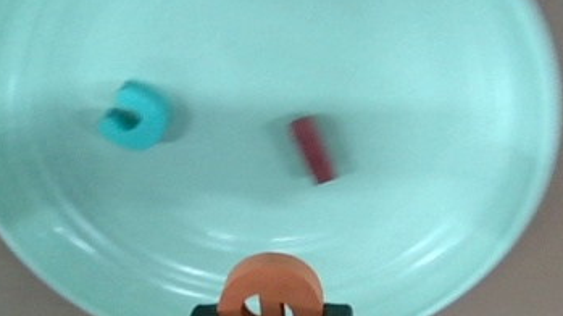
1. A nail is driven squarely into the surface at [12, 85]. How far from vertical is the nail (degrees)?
30
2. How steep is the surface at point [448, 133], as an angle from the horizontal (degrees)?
12
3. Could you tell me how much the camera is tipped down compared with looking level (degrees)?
56
